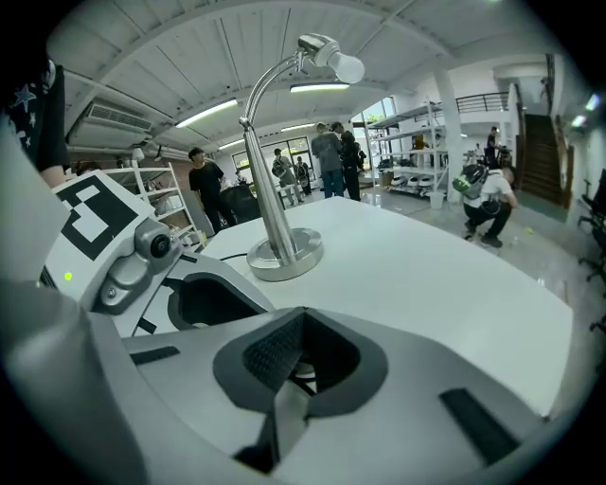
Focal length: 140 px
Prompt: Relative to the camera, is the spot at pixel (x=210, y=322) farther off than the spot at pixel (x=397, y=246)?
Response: No

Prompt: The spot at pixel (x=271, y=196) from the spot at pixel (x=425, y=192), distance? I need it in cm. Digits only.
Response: 317

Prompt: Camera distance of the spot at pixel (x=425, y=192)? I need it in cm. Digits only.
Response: 218

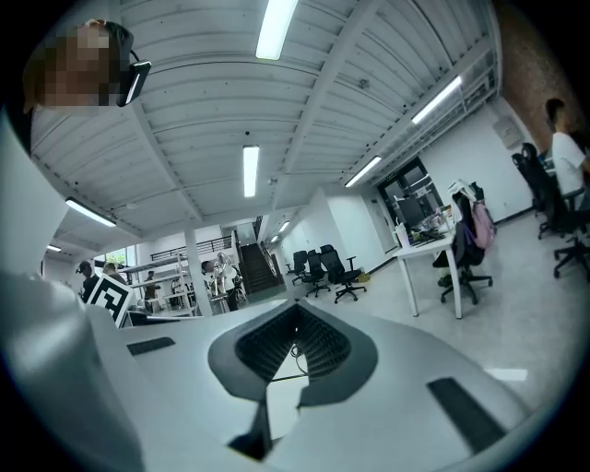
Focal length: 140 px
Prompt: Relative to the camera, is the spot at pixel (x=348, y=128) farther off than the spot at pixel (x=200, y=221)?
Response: No

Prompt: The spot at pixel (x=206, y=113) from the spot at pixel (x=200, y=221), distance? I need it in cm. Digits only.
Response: 285

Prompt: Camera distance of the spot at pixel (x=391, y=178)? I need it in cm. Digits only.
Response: 397

